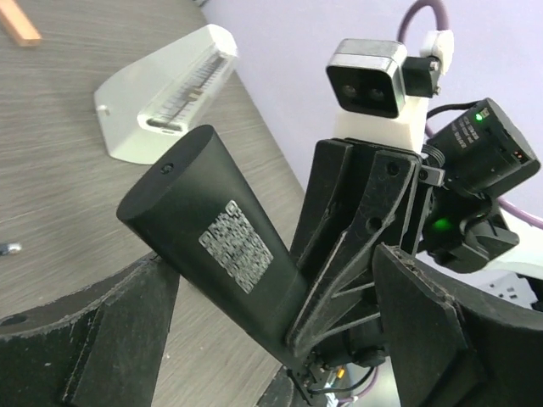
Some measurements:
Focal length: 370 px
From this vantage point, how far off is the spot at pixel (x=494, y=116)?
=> The estimated depth of the spot at pixel (x=494, y=116) from the camera is 23.9 cm.
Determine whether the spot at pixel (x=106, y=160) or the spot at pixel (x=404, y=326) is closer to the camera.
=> For the spot at pixel (x=106, y=160) versus the spot at pixel (x=404, y=326), closer to the camera is the spot at pixel (x=404, y=326).
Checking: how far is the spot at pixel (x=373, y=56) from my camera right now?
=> Measured from the camera, the spot at pixel (x=373, y=56) is 19.9 cm away.
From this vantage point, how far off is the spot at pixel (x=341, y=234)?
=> Along the camera's viewing axis, the spot at pixel (x=341, y=234) is 20.3 cm out.
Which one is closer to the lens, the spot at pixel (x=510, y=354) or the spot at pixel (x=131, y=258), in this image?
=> Between the spot at pixel (x=510, y=354) and the spot at pixel (x=131, y=258), the one closer to the camera is the spot at pixel (x=510, y=354).
